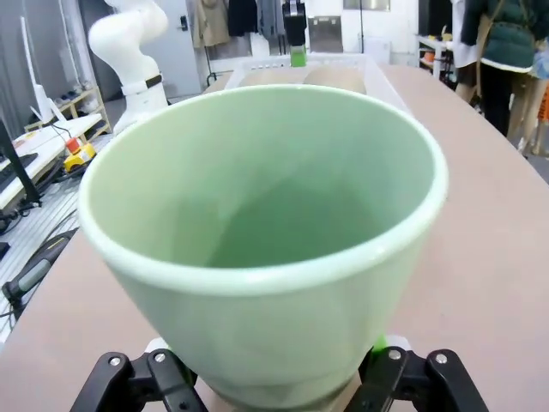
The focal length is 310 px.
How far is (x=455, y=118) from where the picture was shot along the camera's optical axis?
46.3 centimetres

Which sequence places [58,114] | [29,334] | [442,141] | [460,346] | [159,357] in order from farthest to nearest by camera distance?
1. [58,114]
2. [442,141]
3. [29,334]
4. [460,346]
5. [159,357]

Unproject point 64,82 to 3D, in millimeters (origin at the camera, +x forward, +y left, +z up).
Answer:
(2556, 2247, 1431)

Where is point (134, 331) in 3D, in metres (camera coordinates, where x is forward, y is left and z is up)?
(0.213, 0.109, -0.088)

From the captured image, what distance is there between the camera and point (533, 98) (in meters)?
1.376

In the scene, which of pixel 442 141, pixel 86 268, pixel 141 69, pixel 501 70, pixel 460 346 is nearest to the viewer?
pixel 460 346

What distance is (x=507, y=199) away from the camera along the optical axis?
0.934 ft

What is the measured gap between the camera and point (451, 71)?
7.118 ft

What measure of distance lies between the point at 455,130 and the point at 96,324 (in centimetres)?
53.4

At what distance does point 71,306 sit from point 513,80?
2.055 metres

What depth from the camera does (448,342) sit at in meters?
0.179

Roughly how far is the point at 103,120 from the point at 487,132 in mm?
3457

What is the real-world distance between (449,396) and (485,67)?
6.111 feet

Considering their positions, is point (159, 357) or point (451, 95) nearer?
point (159, 357)

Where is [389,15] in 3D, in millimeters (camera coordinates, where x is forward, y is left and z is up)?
(2925, -1315, 2341)

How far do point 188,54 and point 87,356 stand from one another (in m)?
3.727

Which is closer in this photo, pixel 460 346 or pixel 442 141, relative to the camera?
pixel 460 346

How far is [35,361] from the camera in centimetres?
18.6

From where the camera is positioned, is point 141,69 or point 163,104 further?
point 163,104

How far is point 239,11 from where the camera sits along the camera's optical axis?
3.044 m

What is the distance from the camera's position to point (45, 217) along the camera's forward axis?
620 millimetres

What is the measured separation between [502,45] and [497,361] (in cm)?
168.7

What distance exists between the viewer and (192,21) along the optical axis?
9.921ft
